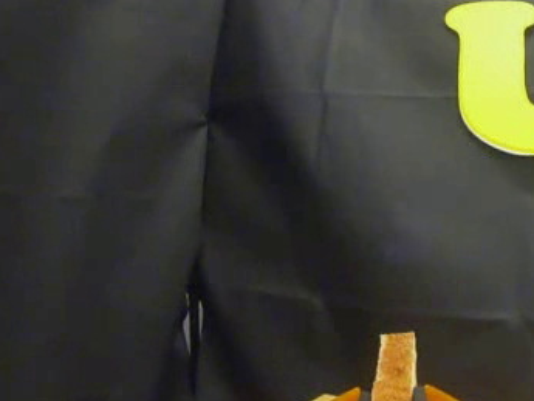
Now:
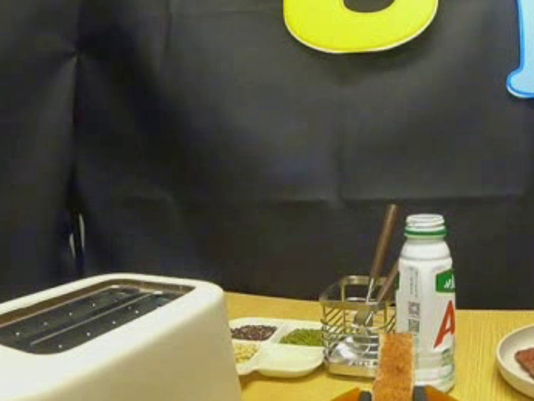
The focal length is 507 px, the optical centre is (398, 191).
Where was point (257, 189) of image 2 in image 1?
[426, 300]
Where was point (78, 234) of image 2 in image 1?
[193, 326]
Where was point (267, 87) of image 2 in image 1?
[442, 186]
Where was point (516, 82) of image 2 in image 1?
out of view
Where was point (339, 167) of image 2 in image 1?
[524, 282]
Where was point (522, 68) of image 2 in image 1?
out of view
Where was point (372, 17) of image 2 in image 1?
out of view
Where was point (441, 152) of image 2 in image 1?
out of view
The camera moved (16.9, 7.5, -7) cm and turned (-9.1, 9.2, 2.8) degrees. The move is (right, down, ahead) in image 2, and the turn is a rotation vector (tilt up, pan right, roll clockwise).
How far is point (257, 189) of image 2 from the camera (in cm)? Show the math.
In image 1: (426, 300)
Lens distortion: too large to triangulate
Depth by eye ≈ 85.6 cm
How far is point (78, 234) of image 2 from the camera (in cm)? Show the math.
In image 1: (193, 326)
Lens distortion: too large to triangulate
Depth by eye ≈ 95.0 cm
